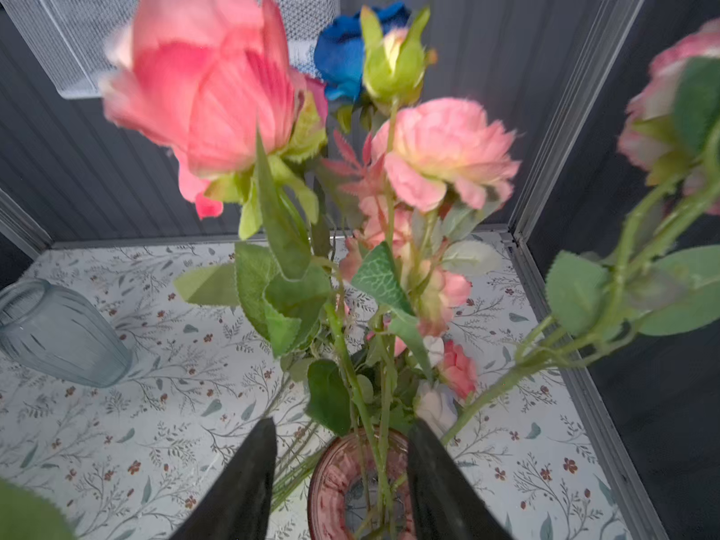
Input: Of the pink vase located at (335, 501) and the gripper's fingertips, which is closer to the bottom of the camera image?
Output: the pink vase located at (335, 501)
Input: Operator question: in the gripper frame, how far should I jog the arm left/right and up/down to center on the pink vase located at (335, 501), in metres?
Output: left 0.003, then down 0.185
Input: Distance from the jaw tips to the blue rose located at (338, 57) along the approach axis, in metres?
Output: 0.143
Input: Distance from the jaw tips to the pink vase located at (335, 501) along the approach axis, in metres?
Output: 0.076
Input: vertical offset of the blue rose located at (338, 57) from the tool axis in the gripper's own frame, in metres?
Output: up 0.108
